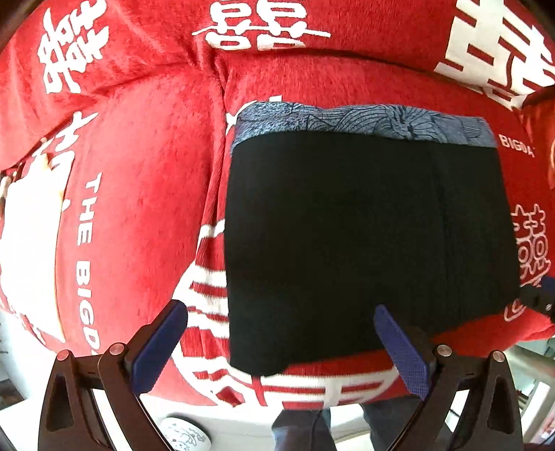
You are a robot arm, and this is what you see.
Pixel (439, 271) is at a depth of 5.0 inches.
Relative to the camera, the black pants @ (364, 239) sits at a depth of 5.3 inches.
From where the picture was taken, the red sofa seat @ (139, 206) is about 9.3 inches away.
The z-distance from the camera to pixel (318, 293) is 5.2 inches.
